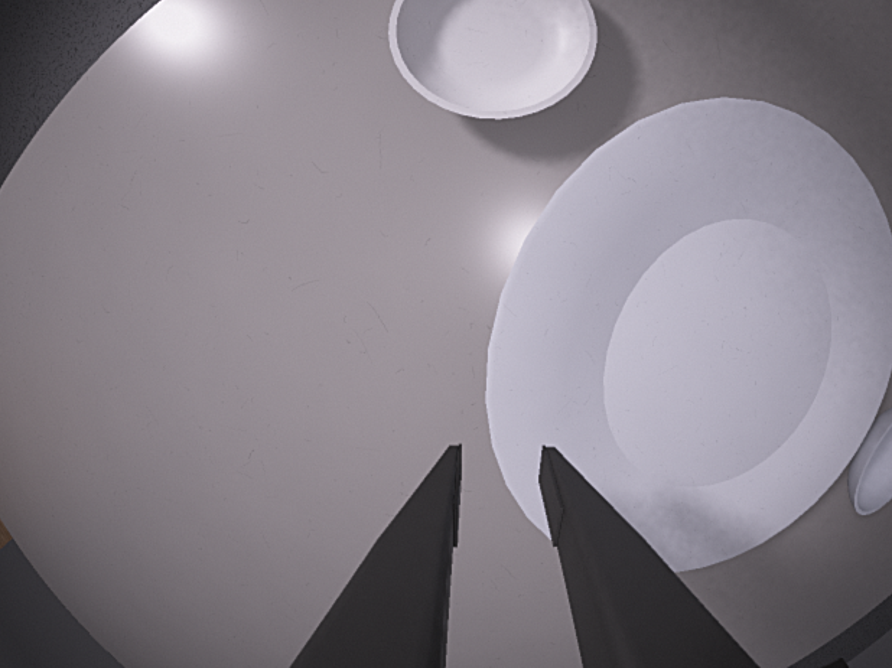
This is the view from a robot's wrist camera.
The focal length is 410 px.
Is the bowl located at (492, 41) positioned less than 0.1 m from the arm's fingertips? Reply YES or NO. NO
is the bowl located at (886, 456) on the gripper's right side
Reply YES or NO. YES
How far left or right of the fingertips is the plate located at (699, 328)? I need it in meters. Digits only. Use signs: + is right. 0.095
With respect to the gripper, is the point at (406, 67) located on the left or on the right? left
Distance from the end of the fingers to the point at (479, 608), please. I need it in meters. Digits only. 0.168
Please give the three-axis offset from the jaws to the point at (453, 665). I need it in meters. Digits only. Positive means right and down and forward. [-0.028, 0.244, 0.061]
